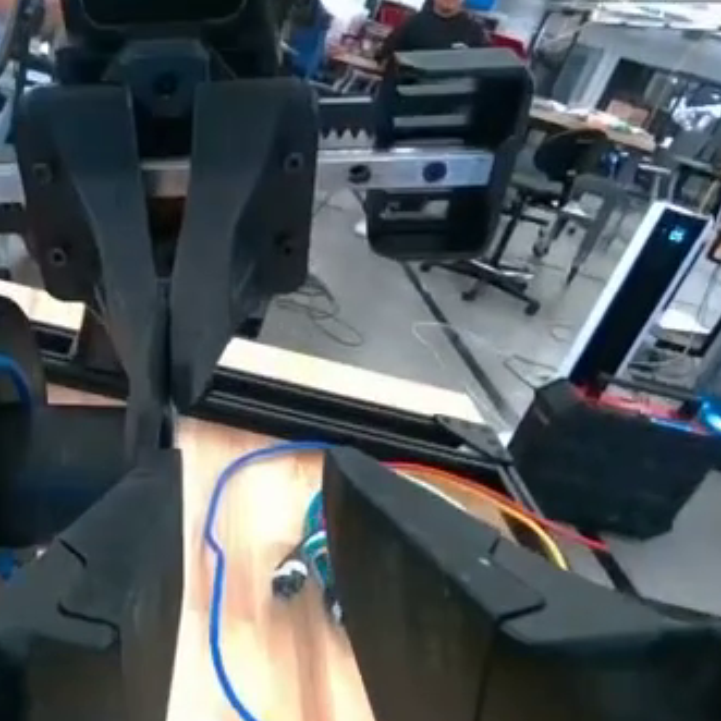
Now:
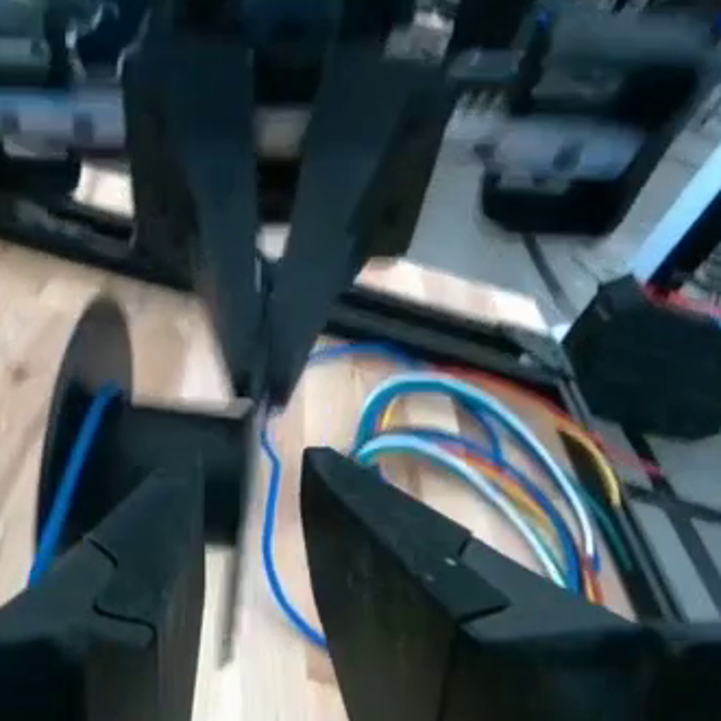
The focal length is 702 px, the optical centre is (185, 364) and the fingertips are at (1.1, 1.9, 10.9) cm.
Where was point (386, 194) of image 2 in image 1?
[273, 221]
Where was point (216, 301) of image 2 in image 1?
[125, 332]
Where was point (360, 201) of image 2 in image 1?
[243, 214]
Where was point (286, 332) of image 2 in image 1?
[183, 330]
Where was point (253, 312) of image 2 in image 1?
[152, 323]
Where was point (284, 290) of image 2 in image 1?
[178, 294]
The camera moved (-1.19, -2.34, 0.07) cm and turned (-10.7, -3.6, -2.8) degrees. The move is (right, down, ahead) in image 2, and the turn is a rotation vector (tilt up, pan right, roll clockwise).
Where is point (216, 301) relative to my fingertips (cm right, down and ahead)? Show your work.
In image 1: (125, 332)
Lens distortion: small
Corrected for the turn = (125, 332) rotated by (10.7, 3.6, 2.8) degrees = (173, 196)
Disparity in y = 196 − 301 = -105 px
Pixels from centre = 196 − 364 = -168 px
Depth = (focal length × move down − pixels from centre × move ahead) ÷ disparity = (702 × (-2.34) − (-168) × 0.07) ÷ (-105) = (-1642.68 − (-11.76)) ÷ (-105) = -1630.92 ÷ (-105) = 15.5 cm
Right of the camera = (x − centre x) × depth ÷ focal length = (216 − 185) × 15.5 ÷ 702 = 0.7 cm
Down from the camera = (y − centre y) × depth ÷ focal length = (301 − 364) × 15.5 ÷ 702 = -1.4 cm
From the fingertips = (right, down, depth) − fingertips = (0.7, -1.4, 15.5) − (1.1, 1.9, 10.9) = (-0.4, -3.3, 4.6) cm
If I closed now, would that point be between the fingertips? no
